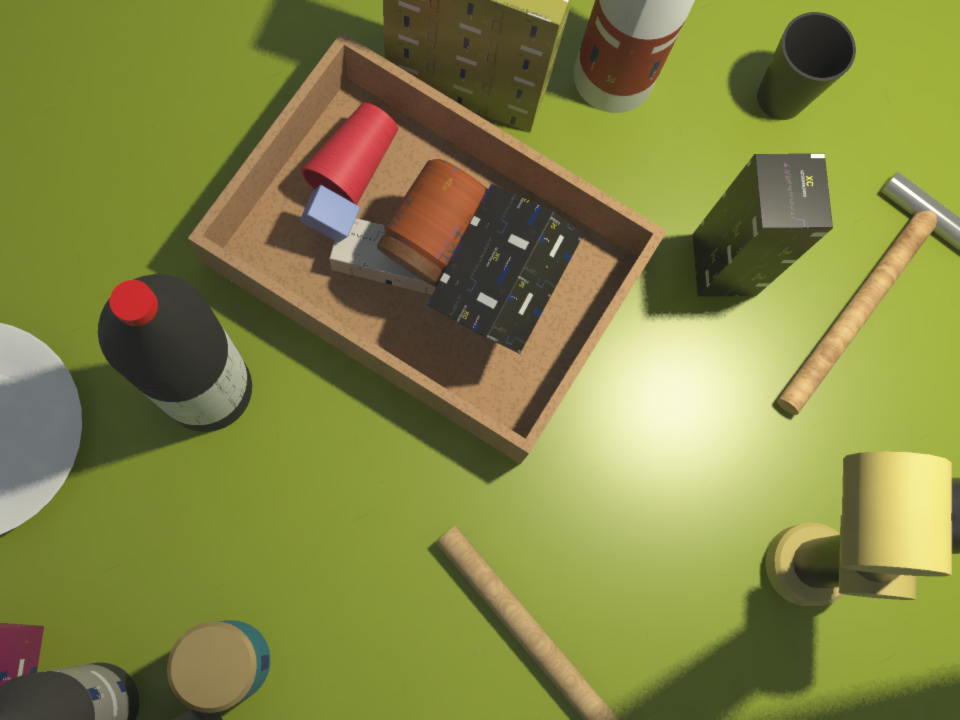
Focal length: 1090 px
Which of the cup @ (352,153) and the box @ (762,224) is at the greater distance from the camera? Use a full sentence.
Between the cup @ (352,153) and the box @ (762,224), the object deeper in the scene is the cup.
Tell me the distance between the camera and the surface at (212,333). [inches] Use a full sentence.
From where the picture was taken, the surface at (212,333) is about 33 in away.
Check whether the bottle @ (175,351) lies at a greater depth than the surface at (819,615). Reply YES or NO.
NO
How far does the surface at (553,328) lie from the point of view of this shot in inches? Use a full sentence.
The distance between the lens and the surface at (553,328) is 44 in.
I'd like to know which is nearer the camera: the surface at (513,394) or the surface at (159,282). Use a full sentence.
Looking at the surface at (513,394) and the surface at (159,282), the camera sits closer to the surface at (159,282).
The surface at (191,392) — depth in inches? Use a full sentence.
The camera sees the surface at (191,392) at a depth of 35 in.
